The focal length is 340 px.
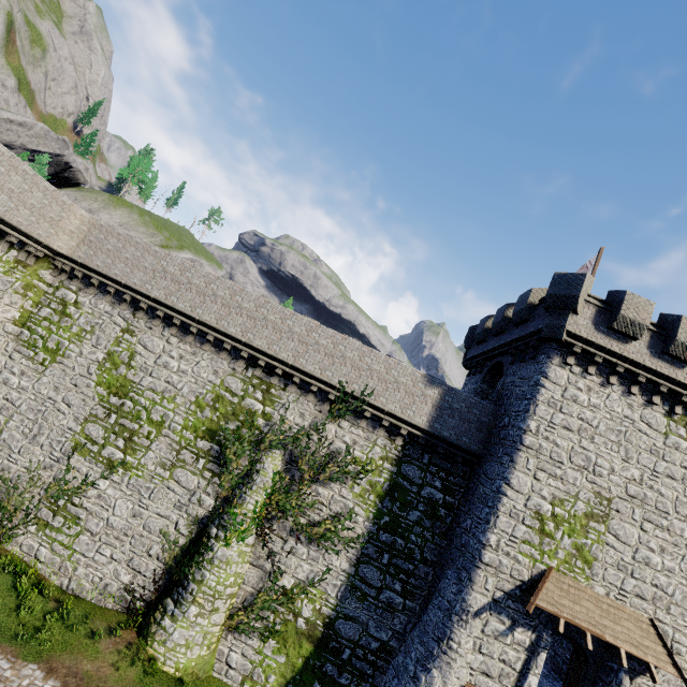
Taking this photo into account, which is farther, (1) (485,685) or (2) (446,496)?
(2) (446,496)

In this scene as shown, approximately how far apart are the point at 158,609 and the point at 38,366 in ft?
43.0

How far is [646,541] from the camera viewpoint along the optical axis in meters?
14.0

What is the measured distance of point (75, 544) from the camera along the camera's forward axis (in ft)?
52.4

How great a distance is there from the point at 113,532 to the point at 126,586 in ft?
7.96

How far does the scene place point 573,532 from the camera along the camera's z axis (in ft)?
45.9

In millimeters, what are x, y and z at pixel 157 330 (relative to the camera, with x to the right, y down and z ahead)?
(-9827, -708, 18125)

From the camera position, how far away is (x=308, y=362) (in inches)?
691

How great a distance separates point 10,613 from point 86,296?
45.5ft

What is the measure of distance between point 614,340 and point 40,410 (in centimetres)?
2739

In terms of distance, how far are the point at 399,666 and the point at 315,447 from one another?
9.27 metres

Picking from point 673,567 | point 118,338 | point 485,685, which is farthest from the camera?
point 118,338

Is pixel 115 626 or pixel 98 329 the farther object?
pixel 98 329

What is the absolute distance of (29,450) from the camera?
54.9 ft

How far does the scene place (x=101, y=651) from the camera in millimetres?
13305

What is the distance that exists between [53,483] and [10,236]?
1181cm

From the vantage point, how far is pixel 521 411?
50.6 feet

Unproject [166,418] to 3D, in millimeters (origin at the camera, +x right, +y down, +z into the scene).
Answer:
(-8868, 3746, 17250)

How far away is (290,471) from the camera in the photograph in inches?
667

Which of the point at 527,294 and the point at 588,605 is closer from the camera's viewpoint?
the point at 588,605

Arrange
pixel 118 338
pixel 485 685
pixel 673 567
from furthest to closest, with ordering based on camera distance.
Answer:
pixel 118 338 > pixel 673 567 > pixel 485 685

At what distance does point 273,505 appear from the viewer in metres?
16.2

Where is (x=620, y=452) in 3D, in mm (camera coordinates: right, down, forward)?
(11871, 4661, 14695)
